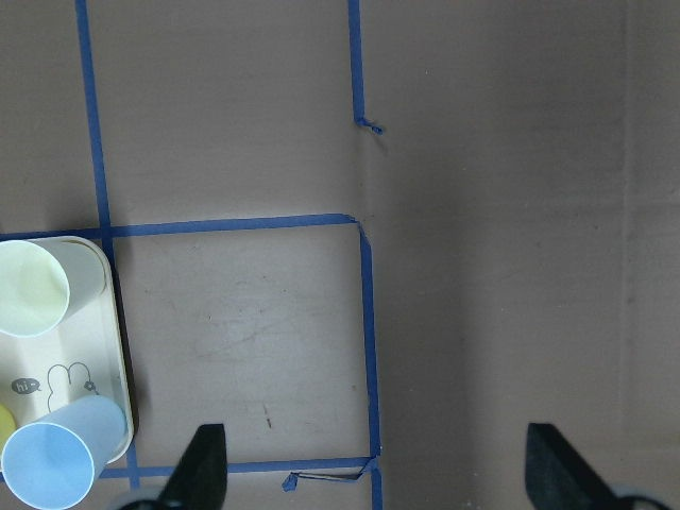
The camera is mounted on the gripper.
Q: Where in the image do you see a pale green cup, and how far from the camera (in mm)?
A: (32, 288), 461 millimetres
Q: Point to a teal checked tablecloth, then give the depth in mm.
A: I'd need a view that shows the teal checked tablecloth, and this one doesn't.
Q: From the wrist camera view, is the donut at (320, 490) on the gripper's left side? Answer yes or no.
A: I can't spot any donut.
